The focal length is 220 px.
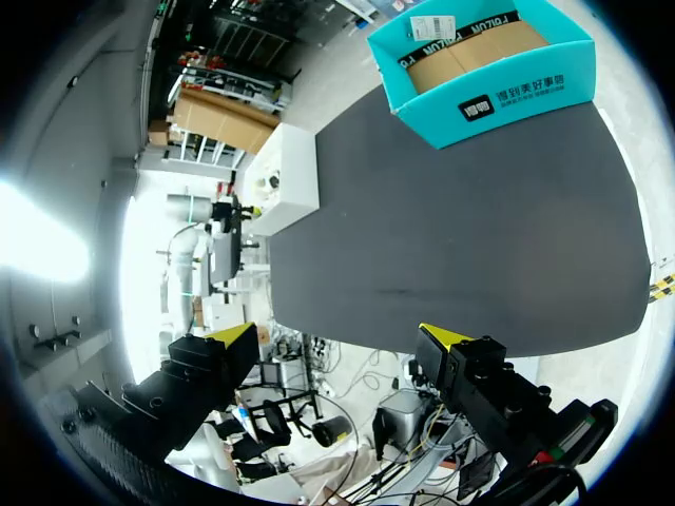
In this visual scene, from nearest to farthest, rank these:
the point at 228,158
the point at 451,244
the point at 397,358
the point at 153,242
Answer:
1. the point at 451,244
2. the point at 397,358
3. the point at 153,242
4. the point at 228,158

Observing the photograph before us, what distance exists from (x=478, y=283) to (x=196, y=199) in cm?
85.2

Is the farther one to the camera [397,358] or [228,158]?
[228,158]

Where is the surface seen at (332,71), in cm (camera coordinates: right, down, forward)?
(-8.0, -219.8, 213.1)

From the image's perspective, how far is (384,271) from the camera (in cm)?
49.4

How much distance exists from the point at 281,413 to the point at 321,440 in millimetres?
533

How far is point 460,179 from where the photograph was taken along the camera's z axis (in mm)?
363

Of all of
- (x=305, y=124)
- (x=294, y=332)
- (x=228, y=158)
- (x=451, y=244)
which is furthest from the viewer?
(x=228, y=158)

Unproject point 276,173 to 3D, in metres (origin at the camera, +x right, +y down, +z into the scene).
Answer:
(-0.246, -0.296, 0.825)

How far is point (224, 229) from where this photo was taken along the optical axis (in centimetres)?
74.6

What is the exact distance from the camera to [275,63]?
141.99 inches

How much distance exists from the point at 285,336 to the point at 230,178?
4256 mm

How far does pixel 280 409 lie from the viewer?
175.2cm

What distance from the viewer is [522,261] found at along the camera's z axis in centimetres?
27.1

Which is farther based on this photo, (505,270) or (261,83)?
(261,83)

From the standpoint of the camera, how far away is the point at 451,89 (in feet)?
0.75

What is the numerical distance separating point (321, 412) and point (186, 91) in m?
4.51

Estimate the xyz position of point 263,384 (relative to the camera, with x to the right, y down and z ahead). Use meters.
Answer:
(-0.723, 1.294, 1.754)

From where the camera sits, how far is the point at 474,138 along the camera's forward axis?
1.096 ft

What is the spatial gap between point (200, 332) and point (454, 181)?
4.51m

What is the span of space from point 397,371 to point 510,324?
121.7 centimetres

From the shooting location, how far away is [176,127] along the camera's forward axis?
291.4 centimetres

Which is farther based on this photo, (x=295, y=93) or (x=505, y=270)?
(x=295, y=93)
